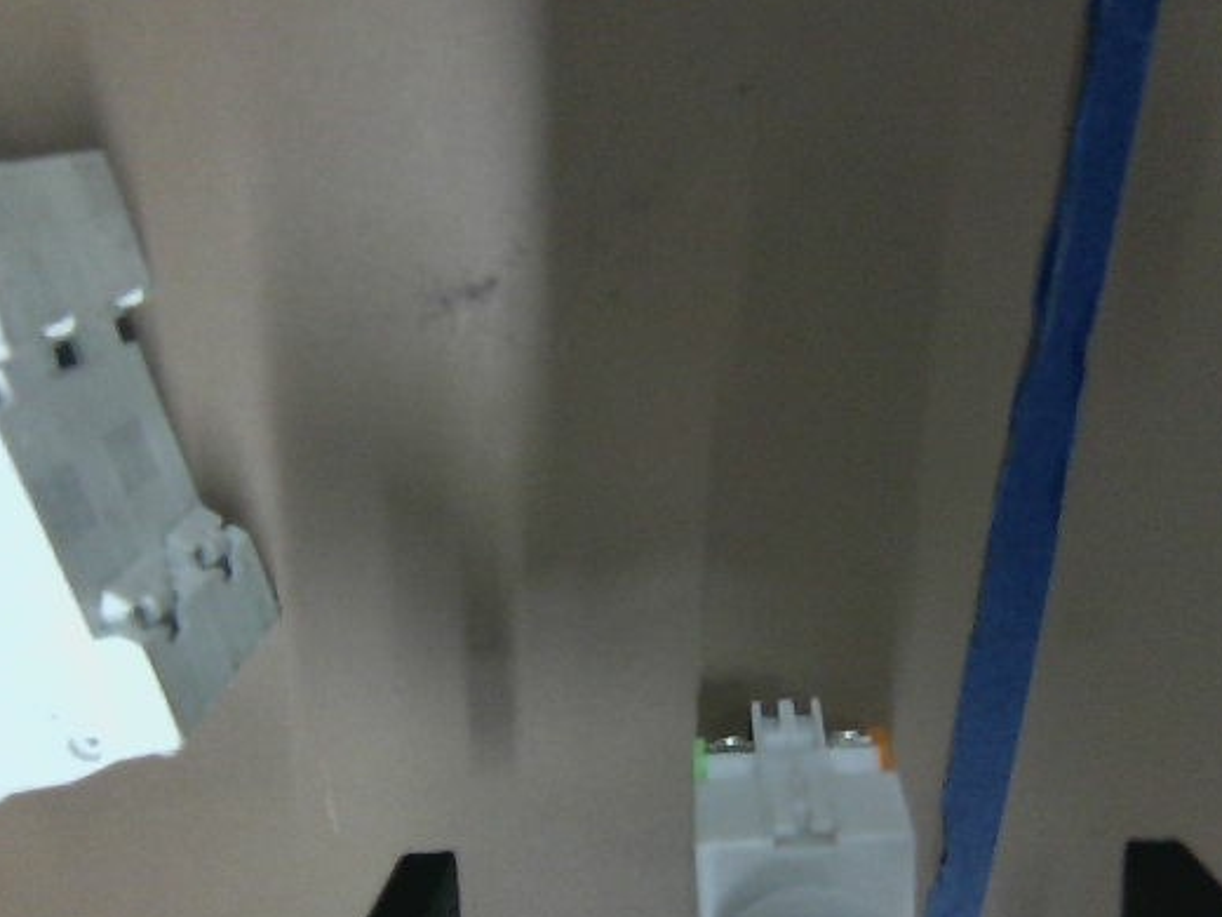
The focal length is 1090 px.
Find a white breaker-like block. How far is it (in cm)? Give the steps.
Pixel: (104, 605)
Opposite edges: (108, 170), (108, 762)
Apparent size = 762 - 170 = 592 px
Real size ≈ 7.9 cm
Depth = focal length * real size / apparent size = 1090 * 7.9 / 592 = 14.5 cm
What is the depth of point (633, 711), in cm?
17.9
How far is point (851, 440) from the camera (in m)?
0.16
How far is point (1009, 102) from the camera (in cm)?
14.7
